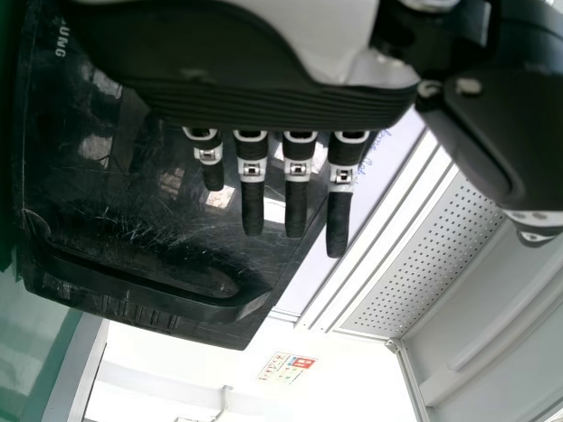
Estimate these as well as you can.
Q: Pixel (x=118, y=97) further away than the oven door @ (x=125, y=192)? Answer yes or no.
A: No
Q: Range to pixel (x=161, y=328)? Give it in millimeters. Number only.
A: 313
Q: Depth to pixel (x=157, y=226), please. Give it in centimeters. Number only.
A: 24.5
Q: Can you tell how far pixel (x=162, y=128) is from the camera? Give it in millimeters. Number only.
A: 204
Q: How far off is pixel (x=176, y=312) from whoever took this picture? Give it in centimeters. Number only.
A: 24.8
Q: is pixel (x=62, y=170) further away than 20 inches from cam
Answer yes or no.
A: No
